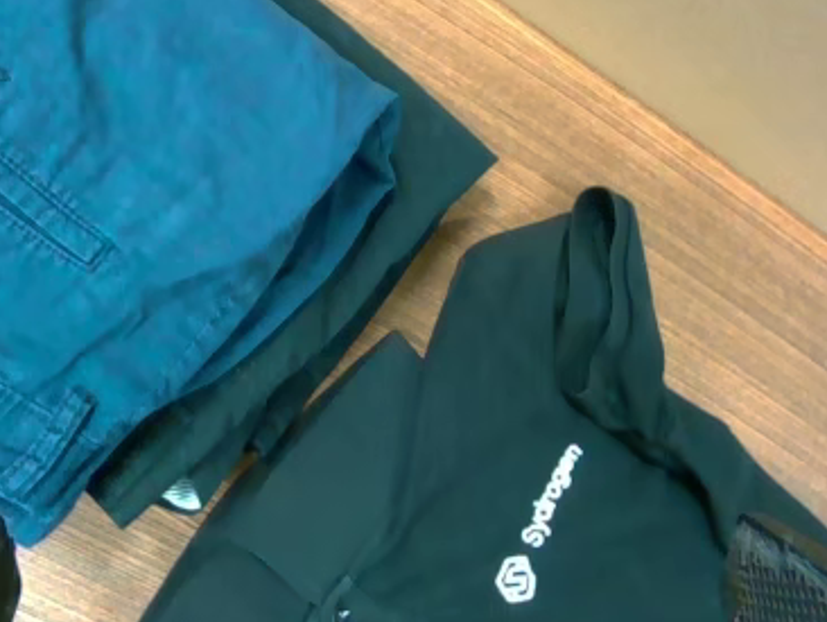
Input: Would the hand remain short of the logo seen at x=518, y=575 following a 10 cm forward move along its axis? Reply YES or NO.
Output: YES
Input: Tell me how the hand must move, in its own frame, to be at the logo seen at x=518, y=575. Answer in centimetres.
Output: 7.6 cm right, 23.6 cm down, 21.3 cm forward
